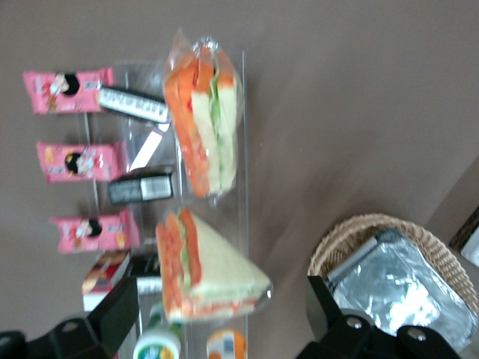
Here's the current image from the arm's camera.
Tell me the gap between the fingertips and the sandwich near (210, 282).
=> 0.092 m.
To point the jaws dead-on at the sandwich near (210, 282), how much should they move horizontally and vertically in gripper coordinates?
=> Left 0.017 m; down 0.042 m.
